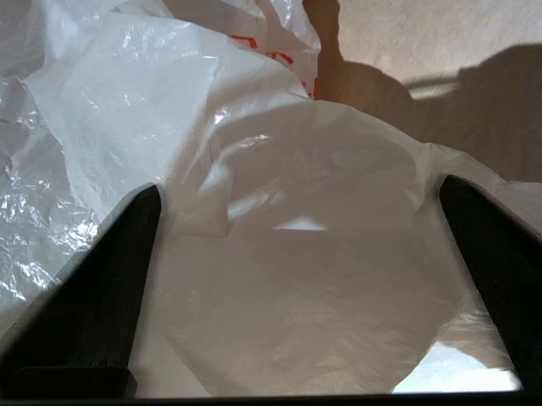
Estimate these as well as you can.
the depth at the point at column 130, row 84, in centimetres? 15.9 centimetres
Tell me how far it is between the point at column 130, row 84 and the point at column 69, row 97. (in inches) 1.2 inches
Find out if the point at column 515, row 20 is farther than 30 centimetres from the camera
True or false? false
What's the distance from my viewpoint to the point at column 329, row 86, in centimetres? 26.5 centimetres
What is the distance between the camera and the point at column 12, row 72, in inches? 7.1 inches
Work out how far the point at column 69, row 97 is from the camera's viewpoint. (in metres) 0.165 metres
